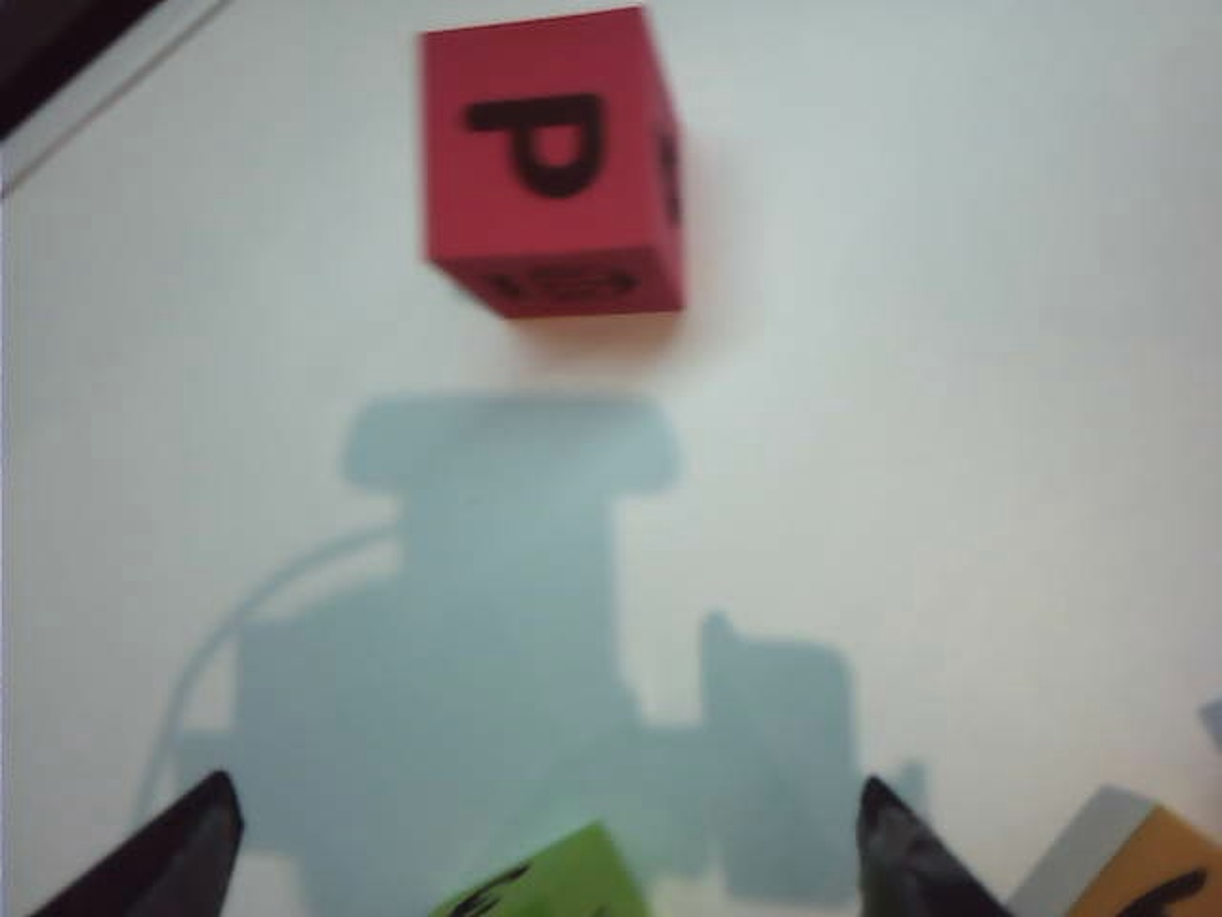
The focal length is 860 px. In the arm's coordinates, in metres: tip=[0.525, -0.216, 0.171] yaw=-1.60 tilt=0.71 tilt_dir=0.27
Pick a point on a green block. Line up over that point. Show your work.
Green block: pixel (579, 877)
Spot straight below the gripper: (706, 699)
Offset right in the picture: about -0.022 m
Offset up in the picture: about -0.033 m
Picture right, in the arm's axes = (cos(yaw), sin(yaw)) = (cos(-1.60), sin(-1.60)) = (-0.029, -1.000)
Picture up, in the arm's axes = (-sin(yaw), cos(yaw)) = (1.000, -0.029)
Move = offset right * picture right + offset up * picture up = -0.022 * (-0.029, -1.000) + (-0.033) * (1.000, -0.029) = (-0.032, 0.023) m
Target = tip + move = (0.525, -0.216) + (-0.032, 0.023) = (0.493, -0.193) m
Length of the move = sqrt((-0.032)^2 + 0.023^2) = 0.039 m
Already lined up (within 0.02 m)? 0.039 >= 0.02, so no
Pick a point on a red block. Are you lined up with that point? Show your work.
Red block: pixel (548, 115)
Spot straight below the gripper: (706, 699)
Offset right in the picture: about -0.022 m
Offset up in the picture: about 0.117 m
Picture right, in the arm's axes = (cos(yaw), sin(yaw)) = (cos(-1.60), sin(-1.60)) = (-0.029, -1.000)
Picture up, in the arm's axes = (-sin(yaw), cos(yaw)) = (1.000, -0.029)
Move = offset right * picture right + offset up * picture up = -0.022 * (-0.029, -1.000) + 0.117 * (1.000, -0.029) = (0.118, 0.019) m
Target = tip + move = (0.525, -0.216) + (0.118, 0.019) = (0.643, -0.197) m
Length of the move = sqrt(0.118^2 + 0.019^2) = 0.120 m
Lined up (within 0.02 m)? 0.120 >= 0.02, so no
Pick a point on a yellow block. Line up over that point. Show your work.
Yellow block: pixel (1165, 874)
Spot straight below the gripper: (706, 699)
Offset right in the picture: about 0.092 m
Offset up in the picture: about -0.027 m
Picture right, in the arm's axes = (cos(yaw), sin(yaw)) = (cos(-1.60), sin(-1.60)) = (-0.029, -1.000)
Picture up, in the arm's axes = (-sin(yaw), cos(yaw)) = (1.000, -0.029)
Move = offset right * picture right + offset up * picture up = 0.092 * (-0.029, -1.000) + (-0.027) * (1.000, -0.029) = (-0.030, -0.091) m
Target = tip + move = (0.525, -0.216) + (-0.030, -0.091) = (0.495, -0.307) m
Length of the move = sqrt((-0.030)^2 + (-0.091)^2) = 0.096 m
Already lined up (within 0.02 m)? 0.096 >= 0.02, so no
